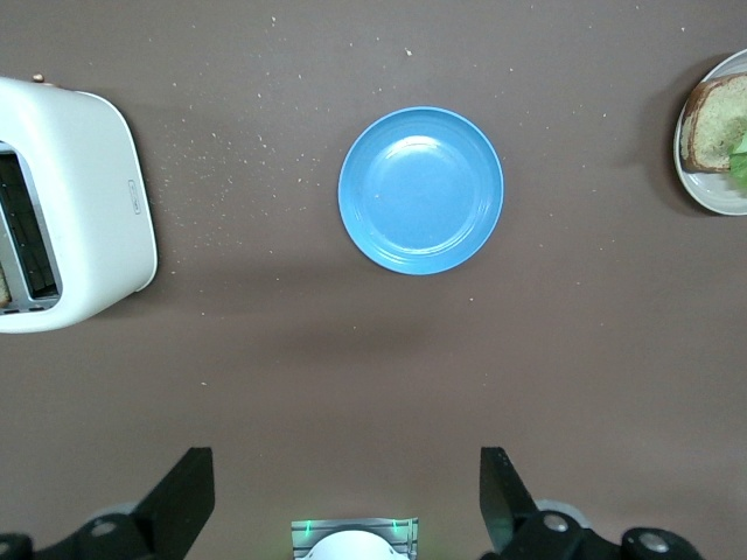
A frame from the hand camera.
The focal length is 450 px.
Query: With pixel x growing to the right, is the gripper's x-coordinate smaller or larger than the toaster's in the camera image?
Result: larger
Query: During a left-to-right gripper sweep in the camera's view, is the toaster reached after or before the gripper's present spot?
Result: before
